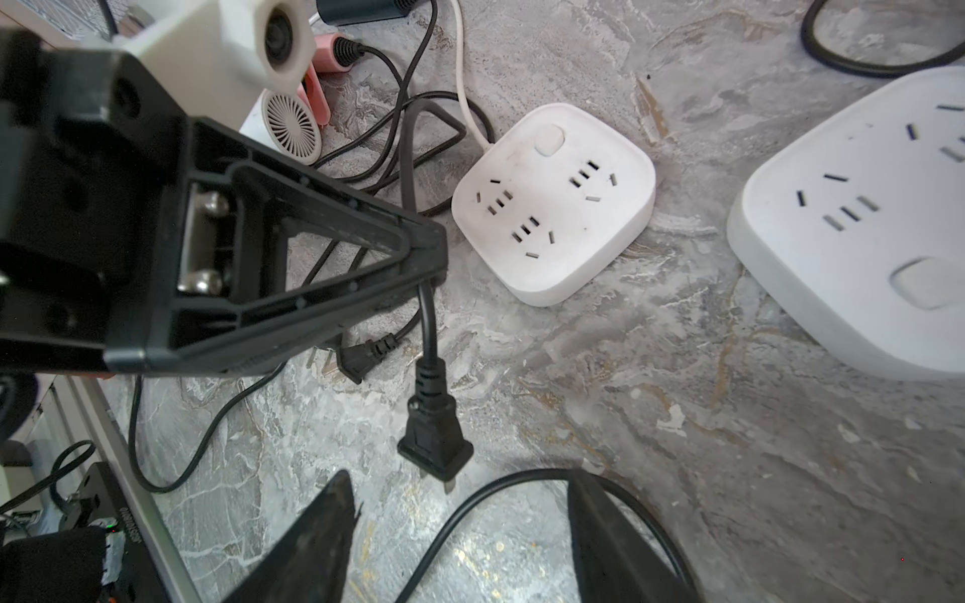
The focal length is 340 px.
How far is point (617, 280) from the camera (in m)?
0.192
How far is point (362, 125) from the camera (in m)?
0.335
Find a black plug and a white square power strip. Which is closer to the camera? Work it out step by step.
Black plug: pixel (357, 359), depth ≈ 22.7 cm
White square power strip: pixel (554, 197), depth ≈ 19.0 cm
Compare the depths: 19.0 < 22.7
Closer: white square power strip
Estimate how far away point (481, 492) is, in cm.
17.5
